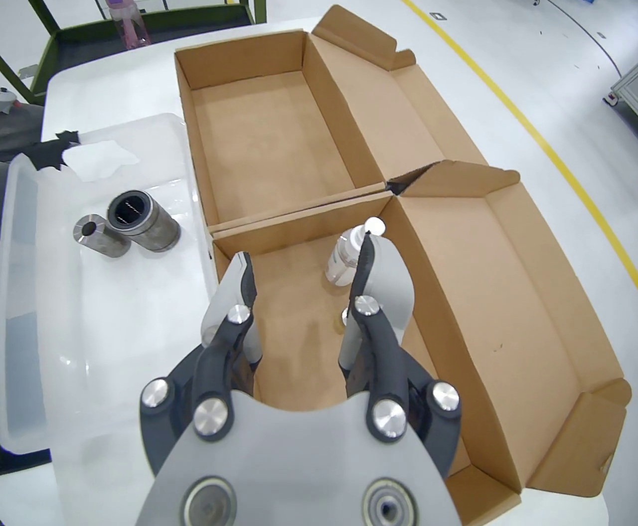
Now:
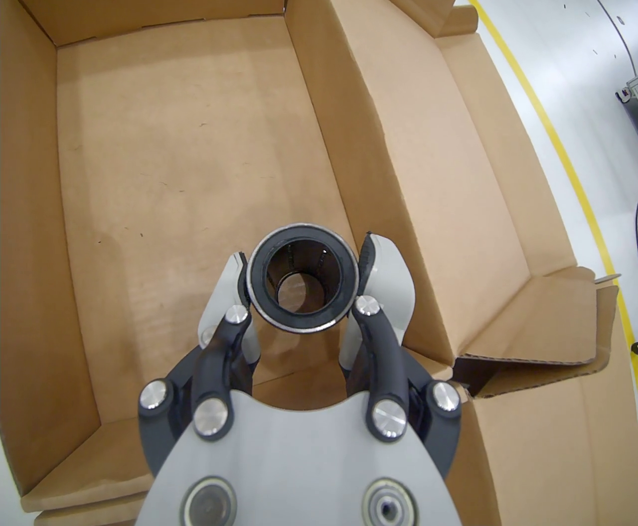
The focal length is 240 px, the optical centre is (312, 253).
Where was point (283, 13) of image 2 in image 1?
[301, 69]
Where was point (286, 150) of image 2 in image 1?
[307, 128]
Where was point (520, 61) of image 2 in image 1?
[500, 85]
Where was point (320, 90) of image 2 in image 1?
[322, 99]
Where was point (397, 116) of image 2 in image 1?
[355, 100]
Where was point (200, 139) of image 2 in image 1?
[266, 126]
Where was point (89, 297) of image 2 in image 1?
[218, 190]
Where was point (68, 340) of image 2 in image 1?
[212, 202]
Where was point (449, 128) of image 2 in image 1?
[392, 110]
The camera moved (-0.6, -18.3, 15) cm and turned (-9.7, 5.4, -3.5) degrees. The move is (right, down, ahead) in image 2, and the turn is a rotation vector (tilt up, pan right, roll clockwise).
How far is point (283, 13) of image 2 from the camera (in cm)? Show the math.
In image 1: (301, 69)
Lens distortion: too large to triangulate
Depth by eye ≈ 21.1 cm
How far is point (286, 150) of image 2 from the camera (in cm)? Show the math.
In image 1: (307, 128)
Lens distortion: small
Corrected for the turn = (307, 128) rotated by (9.7, -5.4, 3.5) degrees = (292, 69)
Disparity in y = 69 - 150 = -81 px
Pixels from centre = 69 - 253 = -184 px
Depth = (focal length · move down - pixels from centre · move ahead) / disparity = (240 · (-18.3) - (-184) · 15) / (-81) = (-4392 - (-2760)) / (-81) = -1632 / (-81) = 20.1 cm
